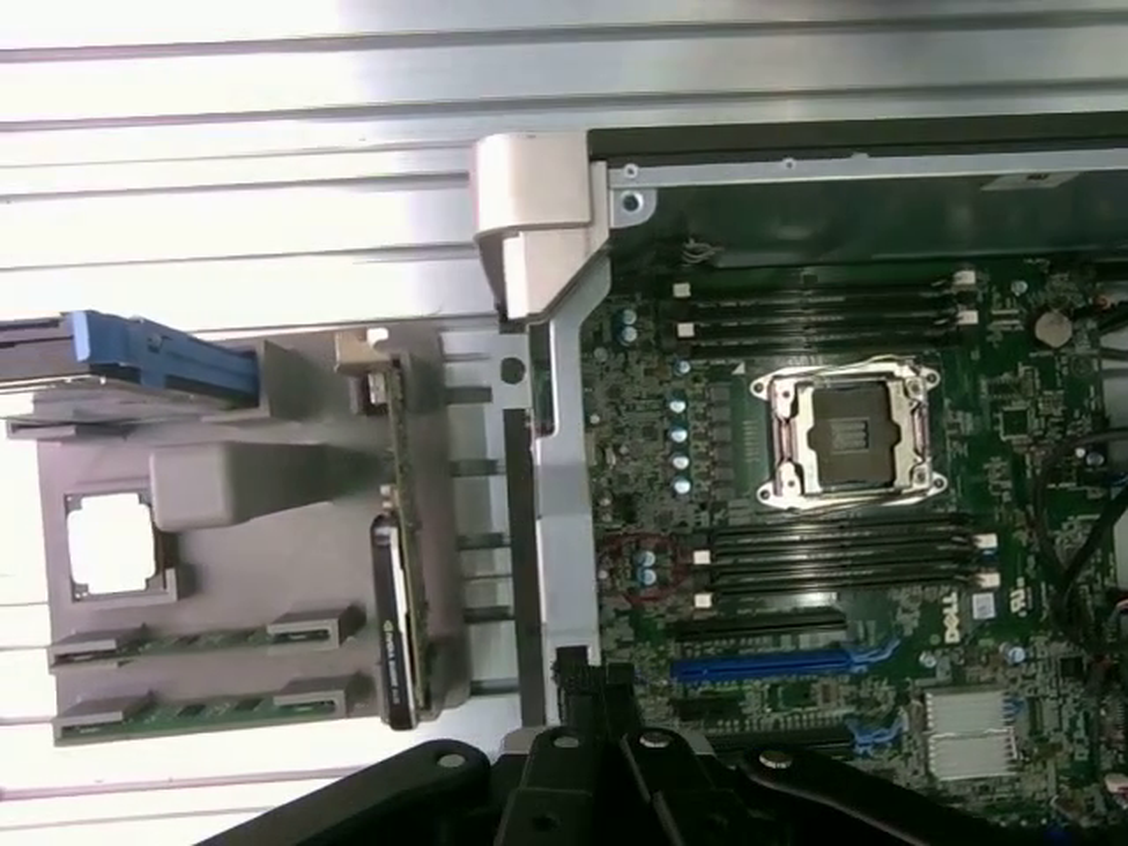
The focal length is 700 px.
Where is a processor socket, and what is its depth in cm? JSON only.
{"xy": [848, 422], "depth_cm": 36.2}
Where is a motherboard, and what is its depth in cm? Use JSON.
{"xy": [820, 441], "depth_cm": 36.1}
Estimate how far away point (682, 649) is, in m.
0.36
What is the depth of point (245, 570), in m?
0.36
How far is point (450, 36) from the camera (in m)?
0.38
